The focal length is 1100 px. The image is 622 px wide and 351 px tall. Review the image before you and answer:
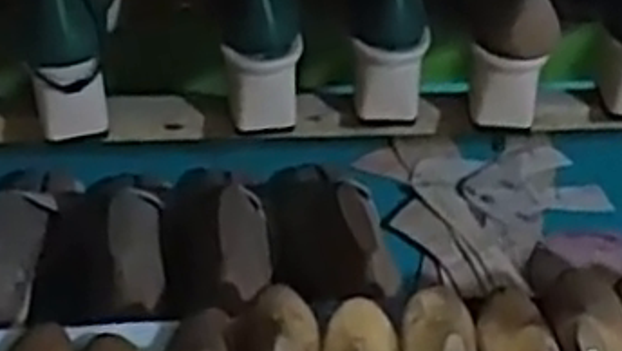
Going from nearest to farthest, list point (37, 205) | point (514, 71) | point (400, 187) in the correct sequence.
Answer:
point (514, 71), point (37, 205), point (400, 187)

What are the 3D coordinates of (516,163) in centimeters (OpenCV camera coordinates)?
(21.6, -1.2, 115.3)

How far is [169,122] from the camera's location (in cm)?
81.7

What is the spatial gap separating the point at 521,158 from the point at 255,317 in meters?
0.47

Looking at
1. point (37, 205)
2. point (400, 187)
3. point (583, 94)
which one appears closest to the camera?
point (583, 94)

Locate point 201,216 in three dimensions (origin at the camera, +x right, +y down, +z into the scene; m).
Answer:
(-0.099, 0.037, 1.006)

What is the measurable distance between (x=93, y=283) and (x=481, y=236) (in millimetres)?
370

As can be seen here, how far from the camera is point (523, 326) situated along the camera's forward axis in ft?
2.48

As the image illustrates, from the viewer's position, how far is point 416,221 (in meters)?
1.06

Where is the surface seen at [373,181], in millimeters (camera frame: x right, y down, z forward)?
(63, 6, 1111)

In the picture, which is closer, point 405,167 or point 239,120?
point 239,120

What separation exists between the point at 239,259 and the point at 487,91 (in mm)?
253

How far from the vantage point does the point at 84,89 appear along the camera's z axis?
0.76 meters

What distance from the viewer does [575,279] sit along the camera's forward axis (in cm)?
82.0

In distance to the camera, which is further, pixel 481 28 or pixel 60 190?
pixel 60 190

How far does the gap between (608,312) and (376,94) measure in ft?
0.73

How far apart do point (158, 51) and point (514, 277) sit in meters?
0.45

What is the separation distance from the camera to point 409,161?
1135mm

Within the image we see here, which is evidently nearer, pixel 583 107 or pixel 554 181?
pixel 583 107

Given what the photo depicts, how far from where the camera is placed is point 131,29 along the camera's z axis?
46.70 inches

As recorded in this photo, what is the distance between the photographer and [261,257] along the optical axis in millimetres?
950

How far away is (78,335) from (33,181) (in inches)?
13.31

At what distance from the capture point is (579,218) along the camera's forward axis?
43.01 inches
